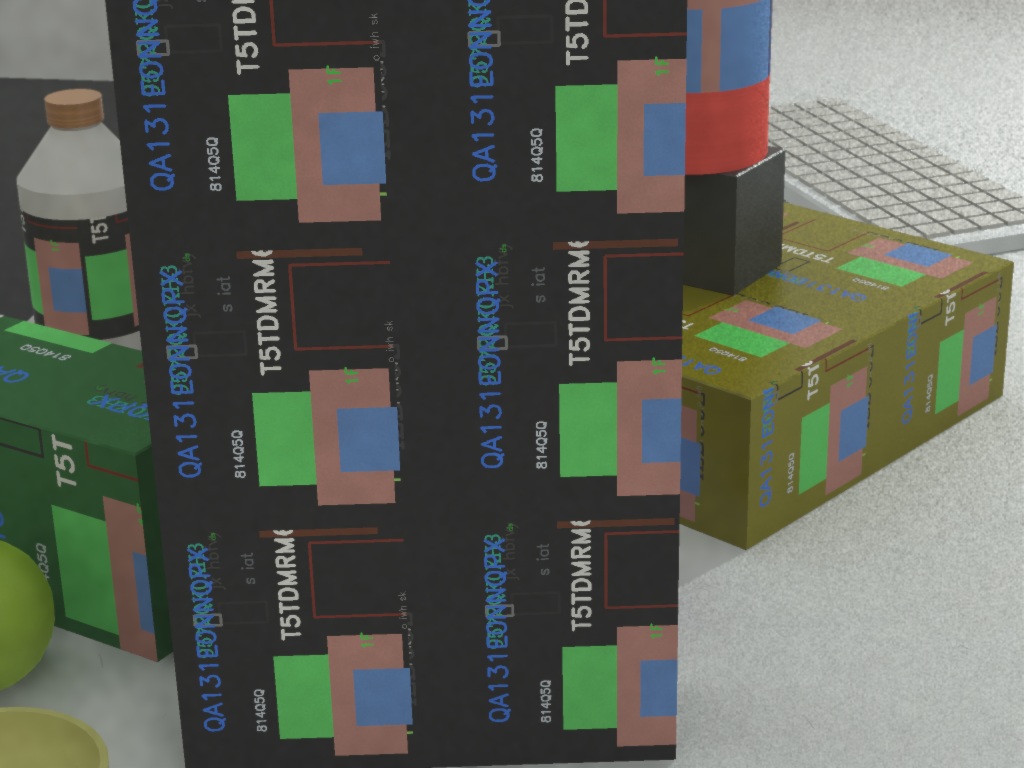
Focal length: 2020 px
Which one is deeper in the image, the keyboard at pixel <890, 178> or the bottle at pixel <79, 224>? The keyboard.
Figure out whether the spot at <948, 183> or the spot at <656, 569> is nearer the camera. The spot at <656, 569>.
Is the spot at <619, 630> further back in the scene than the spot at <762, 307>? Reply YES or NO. NO.
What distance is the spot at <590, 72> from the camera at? 65.2 centimetres.
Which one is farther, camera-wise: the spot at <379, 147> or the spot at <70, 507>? The spot at <70, 507>.
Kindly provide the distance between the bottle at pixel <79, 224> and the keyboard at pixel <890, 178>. 54.0 centimetres.
